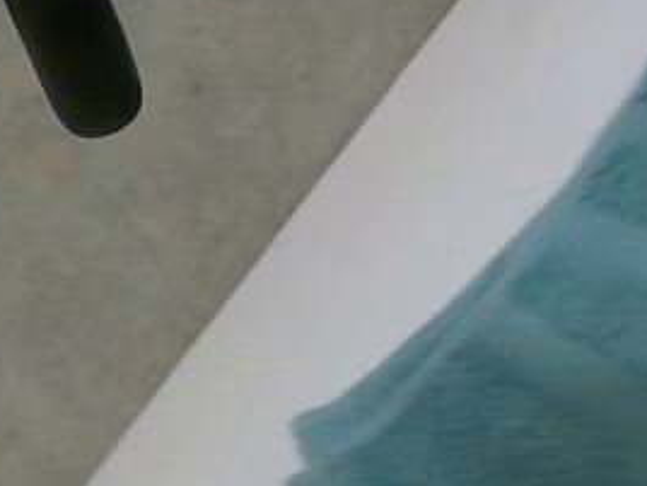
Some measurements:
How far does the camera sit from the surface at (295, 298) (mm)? 534 mm
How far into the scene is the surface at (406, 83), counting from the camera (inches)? 24 in
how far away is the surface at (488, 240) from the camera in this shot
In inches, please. 16 in
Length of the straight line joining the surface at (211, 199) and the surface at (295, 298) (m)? 0.11 m
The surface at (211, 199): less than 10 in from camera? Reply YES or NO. NO
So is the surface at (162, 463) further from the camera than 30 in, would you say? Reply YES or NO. NO
